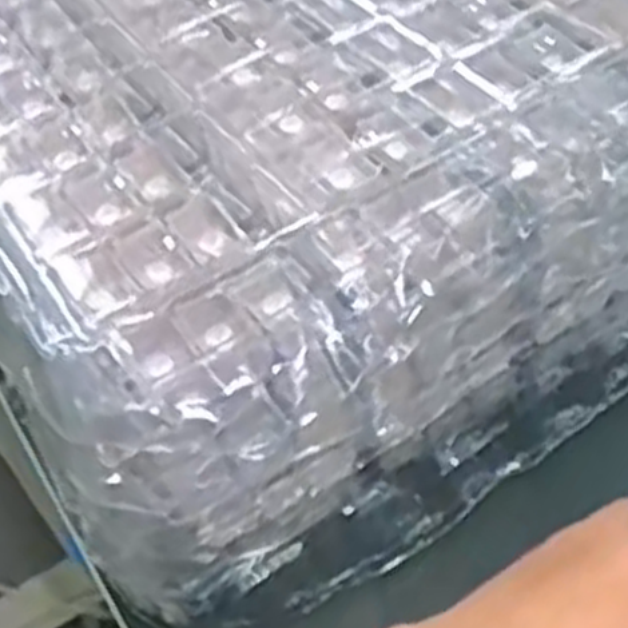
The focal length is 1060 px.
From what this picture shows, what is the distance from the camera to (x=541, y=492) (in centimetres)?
43.4

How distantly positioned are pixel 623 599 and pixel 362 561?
13.1cm

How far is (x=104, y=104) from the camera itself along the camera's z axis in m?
0.43

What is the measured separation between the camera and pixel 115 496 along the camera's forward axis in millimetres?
340

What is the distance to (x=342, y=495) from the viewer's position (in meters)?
0.41

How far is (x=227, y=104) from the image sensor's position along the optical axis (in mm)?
428

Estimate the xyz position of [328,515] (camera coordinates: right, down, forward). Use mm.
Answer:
(6, 76, 411)

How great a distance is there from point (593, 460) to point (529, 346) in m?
0.06

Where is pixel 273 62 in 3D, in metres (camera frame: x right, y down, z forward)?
(-0.017, -0.109, 0.455)

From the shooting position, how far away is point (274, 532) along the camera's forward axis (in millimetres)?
400

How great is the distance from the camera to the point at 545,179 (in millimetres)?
388

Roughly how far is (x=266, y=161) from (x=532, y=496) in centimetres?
17.3

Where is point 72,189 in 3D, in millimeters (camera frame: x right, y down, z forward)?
(-92, -48, 412)

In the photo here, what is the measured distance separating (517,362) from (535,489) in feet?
0.17

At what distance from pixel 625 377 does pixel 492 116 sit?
0.14 metres

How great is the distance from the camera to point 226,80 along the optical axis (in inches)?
17.37

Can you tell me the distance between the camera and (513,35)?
0.42 meters

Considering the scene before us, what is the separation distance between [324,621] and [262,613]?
0.082 feet
